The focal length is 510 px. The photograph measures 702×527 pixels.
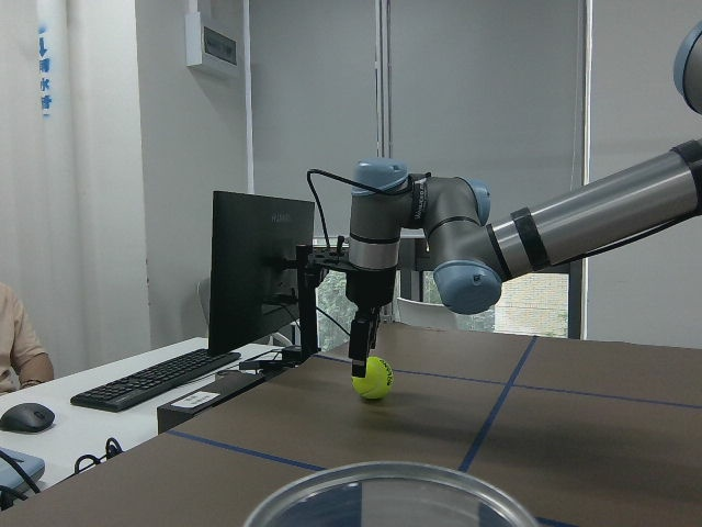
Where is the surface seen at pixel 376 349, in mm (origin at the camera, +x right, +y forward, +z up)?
(57, 1121, -185)

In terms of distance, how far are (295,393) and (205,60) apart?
2.065m

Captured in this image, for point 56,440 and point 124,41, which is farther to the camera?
point 124,41

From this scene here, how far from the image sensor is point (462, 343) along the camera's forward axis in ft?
3.822

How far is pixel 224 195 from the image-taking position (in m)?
0.958

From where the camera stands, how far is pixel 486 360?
3.355 ft

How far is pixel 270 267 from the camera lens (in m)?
1.153

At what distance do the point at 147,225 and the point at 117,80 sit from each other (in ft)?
2.048

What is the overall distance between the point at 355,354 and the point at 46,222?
6.737 ft

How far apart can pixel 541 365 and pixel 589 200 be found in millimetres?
497

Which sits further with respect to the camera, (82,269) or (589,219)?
(82,269)

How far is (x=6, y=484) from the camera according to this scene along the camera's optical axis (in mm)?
687

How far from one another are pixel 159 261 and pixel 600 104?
200.2cm

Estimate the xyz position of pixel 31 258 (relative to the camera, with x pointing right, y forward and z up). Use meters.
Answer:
(-1.419, 2.254, 0.032)

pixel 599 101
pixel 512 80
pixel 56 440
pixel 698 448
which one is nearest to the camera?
pixel 698 448

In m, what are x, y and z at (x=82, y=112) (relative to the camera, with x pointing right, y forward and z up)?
(-1.182, 2.240, 0.675)

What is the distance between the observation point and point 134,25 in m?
2.103

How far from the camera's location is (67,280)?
2.293 meters

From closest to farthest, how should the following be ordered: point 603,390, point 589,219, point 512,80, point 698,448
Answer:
point 589,219 → point 698,448 → point 603,390 → point 512,80

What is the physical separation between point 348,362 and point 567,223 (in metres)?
0.564

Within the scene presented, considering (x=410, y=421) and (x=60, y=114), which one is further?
(x=60, y=114)

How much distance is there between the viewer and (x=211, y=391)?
97.5 centimetres

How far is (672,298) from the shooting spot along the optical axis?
207.0cm
